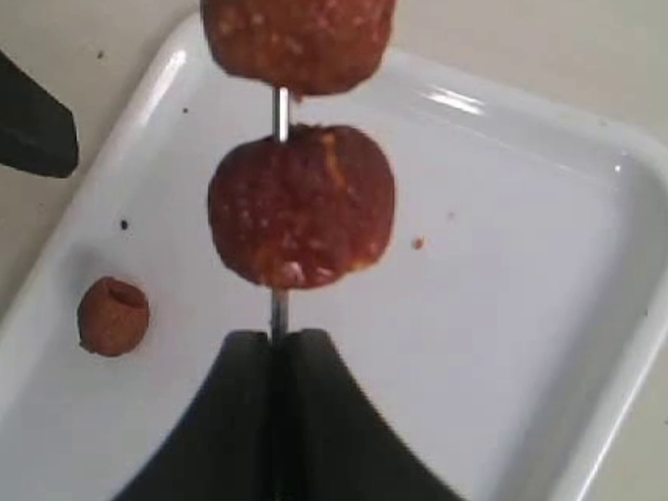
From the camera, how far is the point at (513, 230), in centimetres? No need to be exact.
22 centimetres

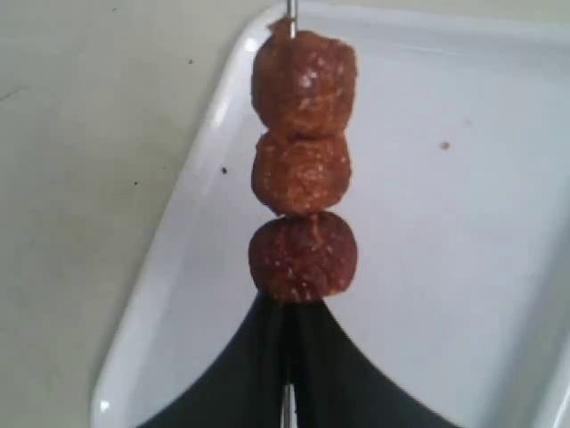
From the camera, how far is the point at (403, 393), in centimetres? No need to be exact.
7 centimetres

